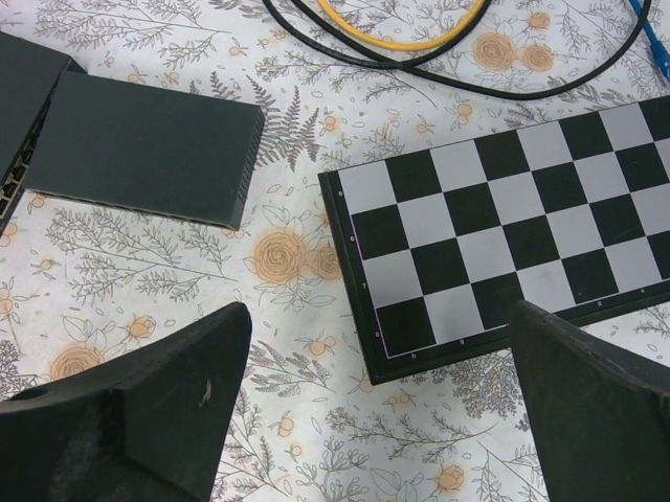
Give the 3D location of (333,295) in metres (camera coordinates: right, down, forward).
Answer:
(0.000, 0.035, 0.359)

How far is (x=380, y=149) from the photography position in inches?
15.06

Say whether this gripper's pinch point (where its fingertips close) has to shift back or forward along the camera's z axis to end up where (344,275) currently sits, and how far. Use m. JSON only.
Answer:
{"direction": "forward", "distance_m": 0.178}

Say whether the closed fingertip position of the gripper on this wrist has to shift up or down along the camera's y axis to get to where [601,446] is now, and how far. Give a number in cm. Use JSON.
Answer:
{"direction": "down", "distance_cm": 1.8}

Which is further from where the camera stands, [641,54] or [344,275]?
[641,54]

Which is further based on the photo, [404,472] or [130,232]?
[130,232]

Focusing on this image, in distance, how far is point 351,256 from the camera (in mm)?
328

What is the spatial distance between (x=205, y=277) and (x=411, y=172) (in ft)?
0.591

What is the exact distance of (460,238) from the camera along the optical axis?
12.82 inches

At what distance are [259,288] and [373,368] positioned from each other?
11.3 cm

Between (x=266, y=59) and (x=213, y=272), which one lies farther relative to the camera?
(x=266, y=59)

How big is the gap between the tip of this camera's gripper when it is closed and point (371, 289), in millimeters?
174

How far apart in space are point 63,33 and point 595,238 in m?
0.473

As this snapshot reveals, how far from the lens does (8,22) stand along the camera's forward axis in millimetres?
419

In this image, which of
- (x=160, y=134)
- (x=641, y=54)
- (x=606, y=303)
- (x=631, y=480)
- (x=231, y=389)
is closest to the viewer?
(x=631, y=480)

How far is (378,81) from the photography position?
39.5 centimetres

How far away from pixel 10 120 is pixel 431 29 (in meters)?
0.351

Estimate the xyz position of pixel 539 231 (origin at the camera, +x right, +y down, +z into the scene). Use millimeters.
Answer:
(153, -15, 324)

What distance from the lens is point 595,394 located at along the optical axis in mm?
85

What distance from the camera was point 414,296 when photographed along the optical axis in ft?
1.048

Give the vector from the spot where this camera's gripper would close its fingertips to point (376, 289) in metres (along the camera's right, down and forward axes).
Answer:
(0.015, 0.007, 0.173)

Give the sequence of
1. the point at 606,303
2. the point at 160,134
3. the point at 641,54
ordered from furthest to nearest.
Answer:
the point at 641,54 → the point at 160,134 → the point at 606,303

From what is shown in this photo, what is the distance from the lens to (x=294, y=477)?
0.334m

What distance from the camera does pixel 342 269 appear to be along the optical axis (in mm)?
328

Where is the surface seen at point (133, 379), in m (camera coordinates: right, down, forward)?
(-0.037, 0.024, 0.088)

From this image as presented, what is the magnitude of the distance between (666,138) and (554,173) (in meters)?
0.101

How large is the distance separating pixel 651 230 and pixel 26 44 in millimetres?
511
